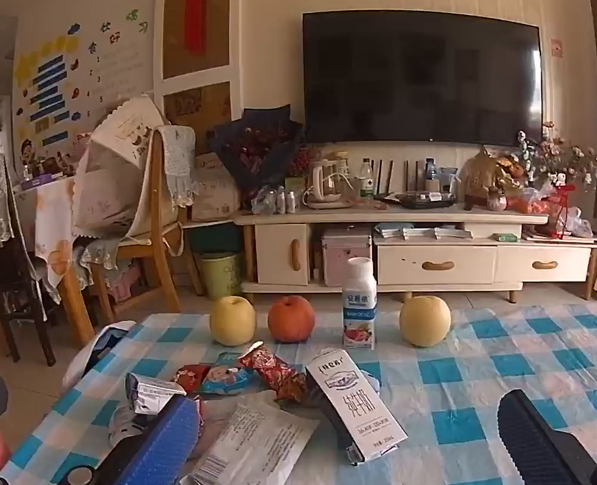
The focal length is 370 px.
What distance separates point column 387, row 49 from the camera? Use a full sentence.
The distance between the camera and point column 387, row 49 comes out to 1.62 m.
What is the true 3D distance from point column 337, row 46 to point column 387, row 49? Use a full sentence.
Going straight from point column 337, row 46 to point column 387, row 49 covers 0.25 m.
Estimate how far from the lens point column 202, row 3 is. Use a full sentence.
In camera coordinates, point column 202, row 3 has a depth of 1.74 m.
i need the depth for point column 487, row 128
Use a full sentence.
From where the picture was taken, point column 487, row 128 is about 1.64 m away.
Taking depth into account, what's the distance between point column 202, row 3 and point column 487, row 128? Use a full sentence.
Going straight from point column 202, row 3 to point column 487, row 128 covers 1.71 m.
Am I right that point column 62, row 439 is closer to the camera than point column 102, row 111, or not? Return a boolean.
true
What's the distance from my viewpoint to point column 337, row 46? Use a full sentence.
Seen from the camera, point column 337, row 46 lies at a depth of 1.66 m.
